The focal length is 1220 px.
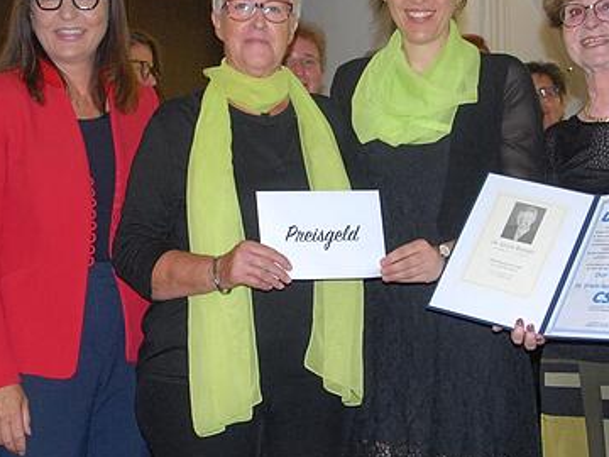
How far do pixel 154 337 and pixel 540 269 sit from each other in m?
0.80

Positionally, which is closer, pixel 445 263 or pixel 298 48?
pixel 445 263

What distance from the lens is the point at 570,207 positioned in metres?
2.54

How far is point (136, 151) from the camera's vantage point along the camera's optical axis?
2.62 meters

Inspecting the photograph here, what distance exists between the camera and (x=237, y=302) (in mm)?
2423

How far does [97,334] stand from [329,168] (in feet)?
1.95

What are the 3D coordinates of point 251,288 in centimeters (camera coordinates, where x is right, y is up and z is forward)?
(-11, -12, 247)

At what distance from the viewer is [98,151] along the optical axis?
8.60ft

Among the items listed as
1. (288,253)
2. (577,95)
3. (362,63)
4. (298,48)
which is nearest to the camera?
(288,253)

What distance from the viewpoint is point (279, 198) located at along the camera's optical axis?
241 centimetres

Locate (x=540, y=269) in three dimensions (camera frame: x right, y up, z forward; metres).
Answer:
(0.48, -0.08, 2.52)

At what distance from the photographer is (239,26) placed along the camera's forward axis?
2.59 meters

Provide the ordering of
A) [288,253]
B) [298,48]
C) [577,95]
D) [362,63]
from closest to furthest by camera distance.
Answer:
1. [288,253]
2. [362,63]
3. [298,48]
4. [577,95]

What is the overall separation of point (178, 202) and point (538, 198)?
741 mm

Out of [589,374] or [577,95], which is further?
[577,95]

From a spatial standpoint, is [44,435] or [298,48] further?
[298,48]

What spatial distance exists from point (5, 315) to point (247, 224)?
537 millimetres

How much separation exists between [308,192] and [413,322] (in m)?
0.41

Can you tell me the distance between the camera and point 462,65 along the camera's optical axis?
2.68 metres

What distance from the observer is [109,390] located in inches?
101

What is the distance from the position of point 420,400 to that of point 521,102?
68 cm

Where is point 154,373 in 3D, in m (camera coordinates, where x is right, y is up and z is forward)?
(-0.30, -0.29, 2.47)

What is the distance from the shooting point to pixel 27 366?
248 centimetres
